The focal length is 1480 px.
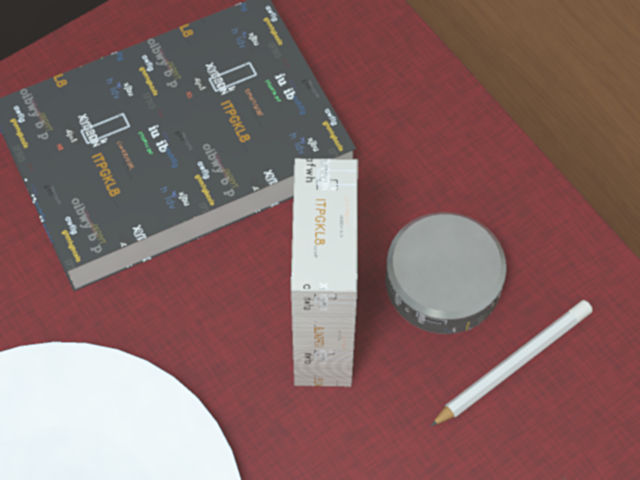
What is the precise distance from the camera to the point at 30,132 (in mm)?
1105

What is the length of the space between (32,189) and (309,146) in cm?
20.5

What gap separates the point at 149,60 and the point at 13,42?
355 millimetres

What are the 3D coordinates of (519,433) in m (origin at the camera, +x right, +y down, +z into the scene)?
(0.139, 0.135, 1.037)

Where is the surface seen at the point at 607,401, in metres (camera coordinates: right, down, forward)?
(0.203, 0.114, 1.048)

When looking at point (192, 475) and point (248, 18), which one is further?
point (248, 18)

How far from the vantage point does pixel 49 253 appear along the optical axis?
43.28 inches

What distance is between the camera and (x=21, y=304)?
3.545 feet

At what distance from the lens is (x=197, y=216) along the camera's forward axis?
1.075 m

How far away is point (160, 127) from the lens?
3.633 ft

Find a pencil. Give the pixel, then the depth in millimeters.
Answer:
(514, 362), 1050 millimeters

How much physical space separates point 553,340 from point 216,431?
0.250 m

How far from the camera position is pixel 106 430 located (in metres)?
1.032

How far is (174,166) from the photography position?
1.092 meters

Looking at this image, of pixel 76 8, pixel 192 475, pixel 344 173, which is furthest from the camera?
pixel 76 8

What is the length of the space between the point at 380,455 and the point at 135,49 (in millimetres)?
365

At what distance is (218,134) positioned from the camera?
1105 millimetres
